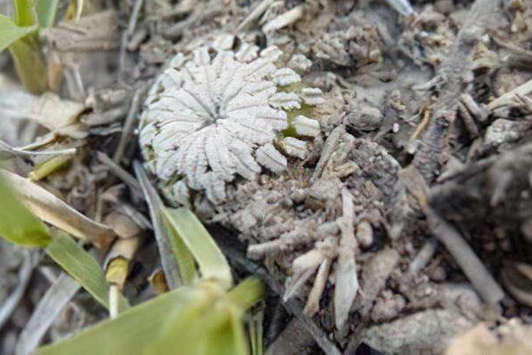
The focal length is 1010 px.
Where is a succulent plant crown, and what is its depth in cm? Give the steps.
Pixel: (226, 118)
Edges: (145, 159), (310, 64)
Size in pixels = sqrt((310 - 145)^2 + (159 - 64)^2) = 190 px
Real size ≈ 2.4 cm
Depth = focal length * real size / size in pixels = 1010 * 2.4 / 190 = 12.8 cm
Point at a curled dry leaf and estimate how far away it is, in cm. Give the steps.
Pixel: (346, 264)
Edges: (342, 331), (348, 190)
Size in pixels = sqrt((348 - 342)^2 + (331 - 190)^2) = 141 px
Real size ≈ 1.6 cm
Depth = focal length * real size / size in pixels = 1010 * 1.6 / 141 = 11.5 cm
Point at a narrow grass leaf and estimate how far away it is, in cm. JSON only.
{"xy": [18, 185], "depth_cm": 12.6}
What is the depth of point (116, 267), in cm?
13.0
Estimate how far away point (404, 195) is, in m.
0.113
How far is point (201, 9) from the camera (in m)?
0.143
